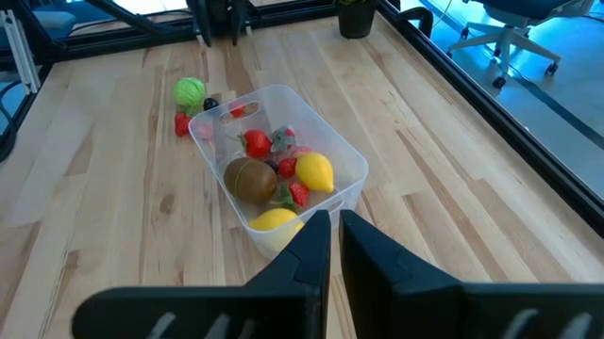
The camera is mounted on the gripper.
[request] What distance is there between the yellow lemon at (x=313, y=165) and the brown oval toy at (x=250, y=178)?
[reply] 77 millimeters
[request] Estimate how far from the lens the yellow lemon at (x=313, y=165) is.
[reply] 331 millimeters
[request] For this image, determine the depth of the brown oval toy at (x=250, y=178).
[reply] 354 millimeters
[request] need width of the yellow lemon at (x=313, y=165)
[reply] 41 millimeters
